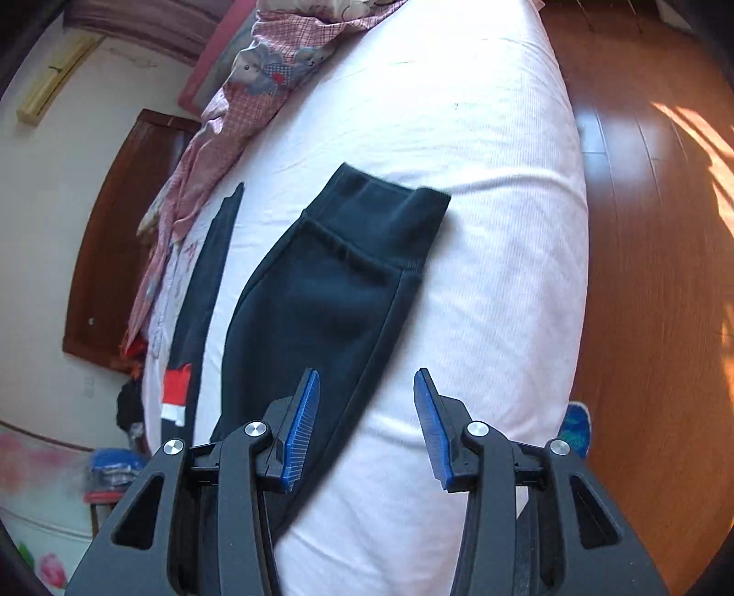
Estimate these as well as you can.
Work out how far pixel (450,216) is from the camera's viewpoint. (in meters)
0.150 m.

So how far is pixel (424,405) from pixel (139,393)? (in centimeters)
164.7 cm.

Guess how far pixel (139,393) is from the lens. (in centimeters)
110.2 cm.

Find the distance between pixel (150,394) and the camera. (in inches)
32.4 in.

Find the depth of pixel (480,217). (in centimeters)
13.9 cm.

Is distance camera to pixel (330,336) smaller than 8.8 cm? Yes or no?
No.

